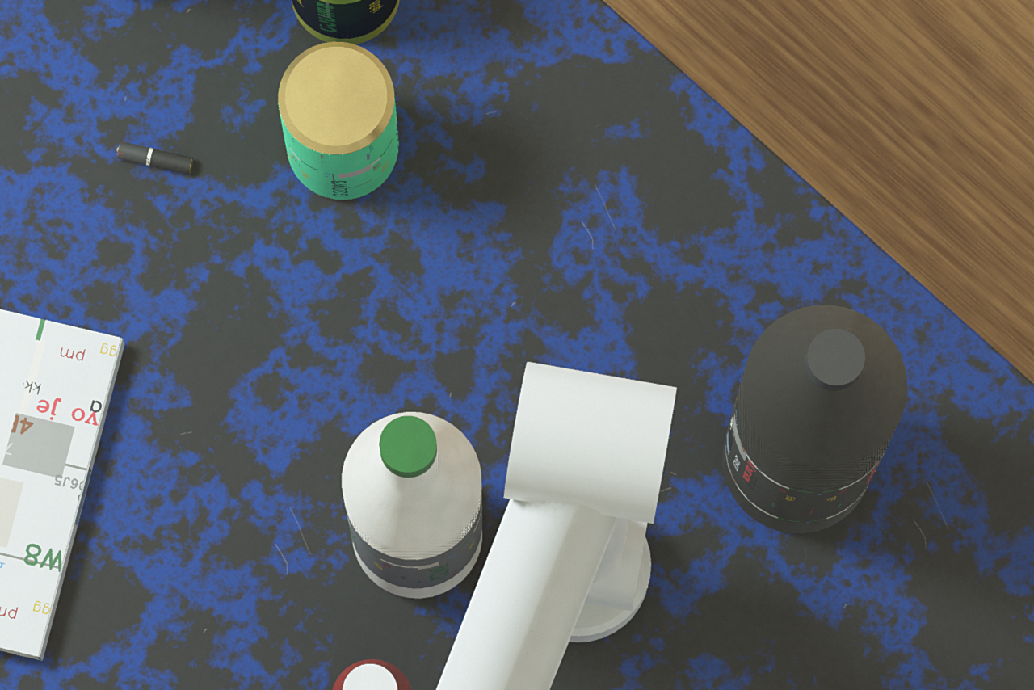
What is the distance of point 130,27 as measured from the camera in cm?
273.1

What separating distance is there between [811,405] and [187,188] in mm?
479

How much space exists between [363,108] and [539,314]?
0.184 metres

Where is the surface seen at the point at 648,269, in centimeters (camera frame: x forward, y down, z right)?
(270.4, -4.5, 7.7)

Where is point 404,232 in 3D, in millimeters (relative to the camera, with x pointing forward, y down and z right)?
(2707, -67, -67)

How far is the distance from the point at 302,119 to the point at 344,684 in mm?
324

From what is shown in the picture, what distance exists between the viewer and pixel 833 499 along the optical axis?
256.4 cm

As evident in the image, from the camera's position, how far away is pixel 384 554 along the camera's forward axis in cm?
252.0

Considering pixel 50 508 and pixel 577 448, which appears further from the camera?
pixel 50 508

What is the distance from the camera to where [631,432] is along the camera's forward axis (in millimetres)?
2053

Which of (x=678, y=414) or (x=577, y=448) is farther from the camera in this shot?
(x=678, y=414)

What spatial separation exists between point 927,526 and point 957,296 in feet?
3.185

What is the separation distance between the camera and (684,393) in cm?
268.9

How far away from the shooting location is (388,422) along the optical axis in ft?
7.805

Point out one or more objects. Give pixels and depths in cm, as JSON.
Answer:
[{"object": "bottle", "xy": [414, 504], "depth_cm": 244.5}, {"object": "can", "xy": [339, 119], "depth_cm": 259.5}]

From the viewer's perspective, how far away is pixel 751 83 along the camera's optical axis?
12.012 ft

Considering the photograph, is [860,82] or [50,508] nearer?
[50,508]

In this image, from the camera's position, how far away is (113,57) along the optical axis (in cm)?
272.7
